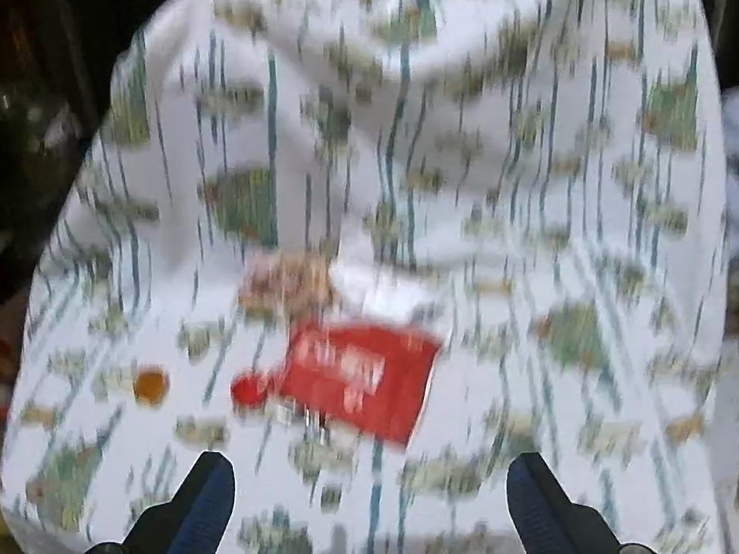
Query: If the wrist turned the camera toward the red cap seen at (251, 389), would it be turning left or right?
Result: Left
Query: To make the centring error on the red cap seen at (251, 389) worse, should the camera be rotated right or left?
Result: Right
